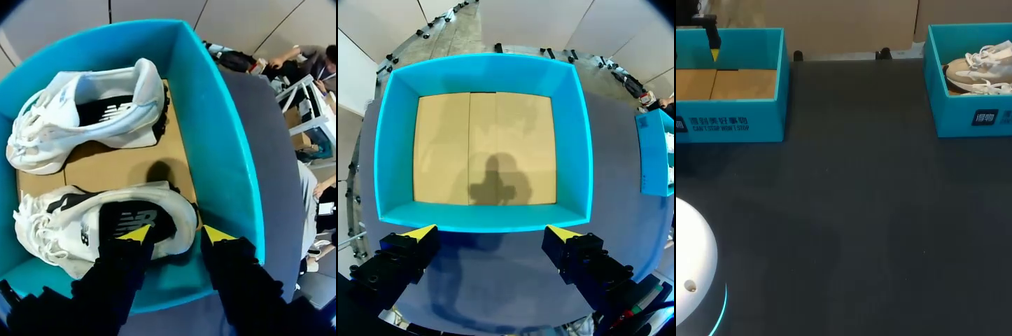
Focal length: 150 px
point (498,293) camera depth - 33 cm
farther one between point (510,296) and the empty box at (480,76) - point (510,296)
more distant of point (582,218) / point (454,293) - point (454,293)
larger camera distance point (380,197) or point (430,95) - point (430,95)
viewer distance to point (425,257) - 7 cm
